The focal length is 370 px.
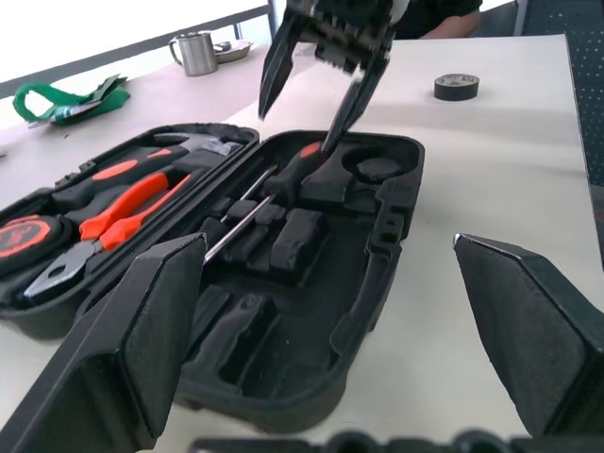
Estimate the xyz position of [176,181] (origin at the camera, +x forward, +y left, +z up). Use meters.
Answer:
(0.304, 0.102, 0.039)

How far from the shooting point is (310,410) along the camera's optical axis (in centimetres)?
14.0

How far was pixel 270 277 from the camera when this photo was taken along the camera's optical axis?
0.21 metres

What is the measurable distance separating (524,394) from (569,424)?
0.034 feet

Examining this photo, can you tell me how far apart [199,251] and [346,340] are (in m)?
0.08

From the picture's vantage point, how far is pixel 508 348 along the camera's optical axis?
0.08 m

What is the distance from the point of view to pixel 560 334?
6.2cm

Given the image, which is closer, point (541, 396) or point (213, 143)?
point (541, 396)

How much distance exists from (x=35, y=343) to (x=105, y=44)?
2.995 ft

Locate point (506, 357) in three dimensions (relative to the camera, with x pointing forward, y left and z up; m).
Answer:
(0.077, -0.043, -0.027)

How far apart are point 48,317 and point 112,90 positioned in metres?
0.52

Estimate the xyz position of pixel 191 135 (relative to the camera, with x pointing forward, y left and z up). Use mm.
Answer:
(368, 109, 93)

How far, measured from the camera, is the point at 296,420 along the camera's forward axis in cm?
14.1

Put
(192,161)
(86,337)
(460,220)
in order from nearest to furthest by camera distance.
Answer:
(86,337), (460,220), (192,161)

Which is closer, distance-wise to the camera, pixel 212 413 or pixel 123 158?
pixel 212 413

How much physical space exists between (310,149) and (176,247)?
0.23m

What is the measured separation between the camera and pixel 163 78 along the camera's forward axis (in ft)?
2.38

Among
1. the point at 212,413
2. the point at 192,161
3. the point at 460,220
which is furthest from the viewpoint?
the point at 192,161

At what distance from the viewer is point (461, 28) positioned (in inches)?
35.32

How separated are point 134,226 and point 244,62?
2.008ft

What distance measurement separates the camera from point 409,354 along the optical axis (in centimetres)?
16.8

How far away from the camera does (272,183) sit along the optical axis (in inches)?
10.44
